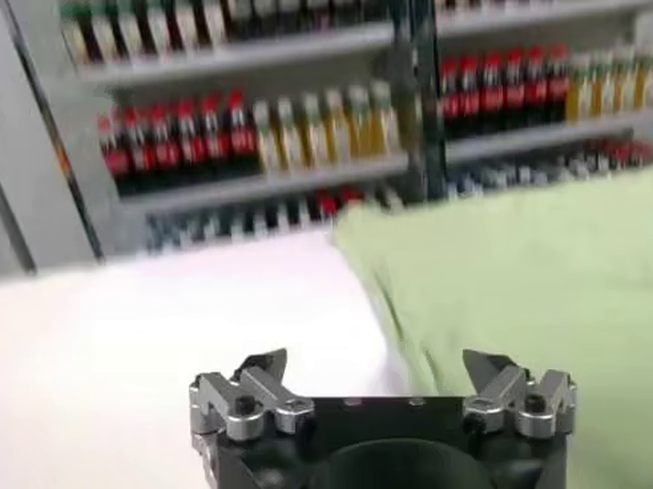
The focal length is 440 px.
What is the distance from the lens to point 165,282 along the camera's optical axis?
1.412 ft

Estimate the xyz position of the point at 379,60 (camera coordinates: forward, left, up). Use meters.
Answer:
(1.249, -0.153, 0.524)

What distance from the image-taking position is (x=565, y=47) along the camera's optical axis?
1271 millimetres

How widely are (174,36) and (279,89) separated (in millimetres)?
300

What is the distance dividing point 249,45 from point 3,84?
90.7cm

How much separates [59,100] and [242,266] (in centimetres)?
102.7

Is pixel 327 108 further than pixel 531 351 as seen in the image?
Yes

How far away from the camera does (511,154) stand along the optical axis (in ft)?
4.473

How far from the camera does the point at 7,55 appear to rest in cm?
141.4

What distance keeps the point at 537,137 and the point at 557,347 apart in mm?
1147

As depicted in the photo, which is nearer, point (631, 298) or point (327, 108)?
point (631, 298)

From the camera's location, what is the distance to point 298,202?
52.86 inches

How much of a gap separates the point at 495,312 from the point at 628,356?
0.089 meters

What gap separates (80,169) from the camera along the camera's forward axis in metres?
1.239

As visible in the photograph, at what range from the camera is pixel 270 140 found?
3.975 feet

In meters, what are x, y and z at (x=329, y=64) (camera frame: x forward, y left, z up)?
(1.252, -0.009, 0.510)

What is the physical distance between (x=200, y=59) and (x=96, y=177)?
47.9cm

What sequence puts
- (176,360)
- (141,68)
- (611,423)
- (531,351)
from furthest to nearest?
1. (141,68)
2. (176,360)
3. (531,351)
4. (611,423)

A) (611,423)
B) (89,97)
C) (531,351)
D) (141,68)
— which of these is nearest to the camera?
(611,423)

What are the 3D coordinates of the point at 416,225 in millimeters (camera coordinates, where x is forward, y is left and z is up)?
(473, -98, 21)

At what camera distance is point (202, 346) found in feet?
1.121

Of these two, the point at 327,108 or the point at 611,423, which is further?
the point at 327,108

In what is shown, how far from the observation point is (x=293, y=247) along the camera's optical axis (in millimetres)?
461
